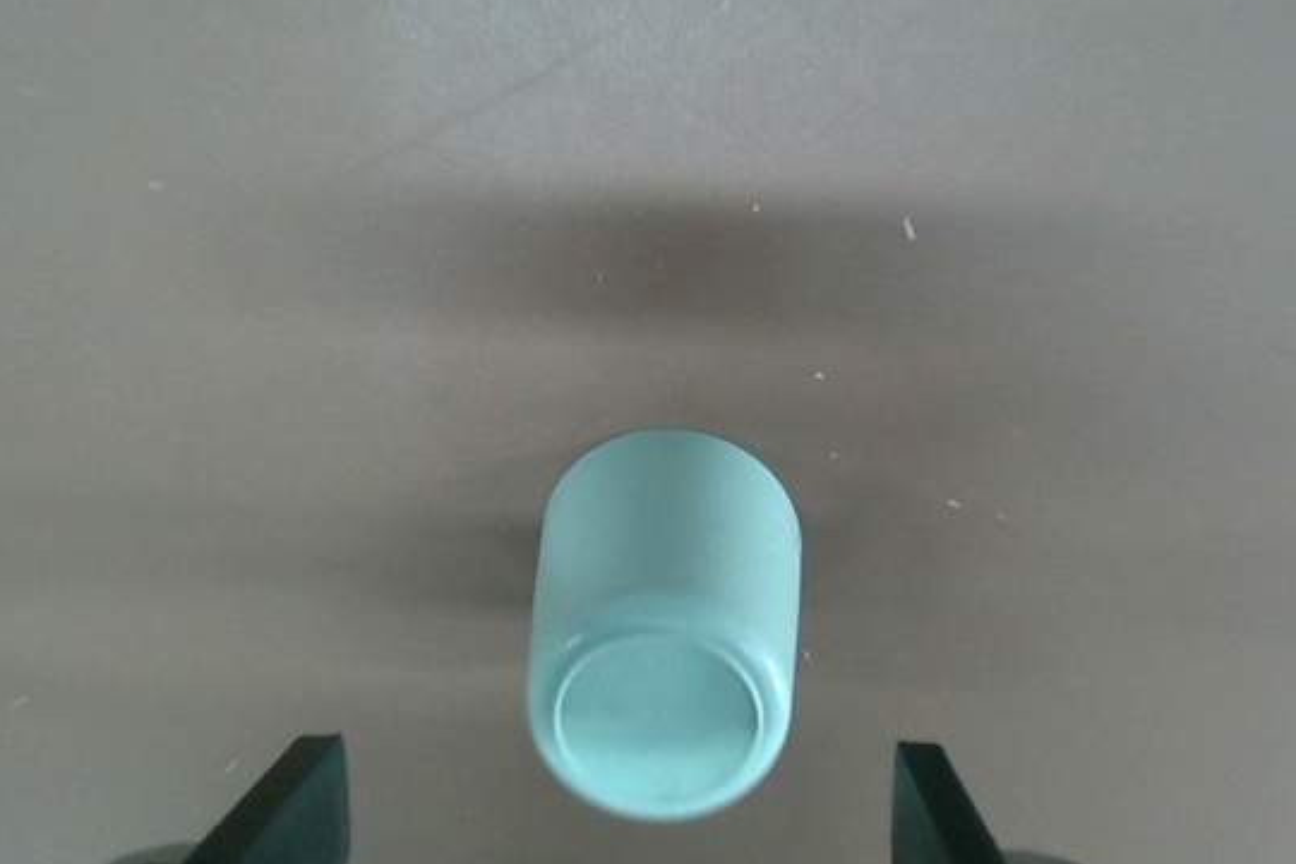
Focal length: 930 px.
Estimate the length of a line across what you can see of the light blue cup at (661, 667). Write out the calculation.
Actual size ≈ 10.0 cm
Endpoints: (651, 820), (678, 430)
Size in the image = sqrt((678 - 651)^2 + (820 - 430)^2) = 391 px
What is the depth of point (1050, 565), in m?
0.268
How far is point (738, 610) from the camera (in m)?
0.192
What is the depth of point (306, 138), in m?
0.232
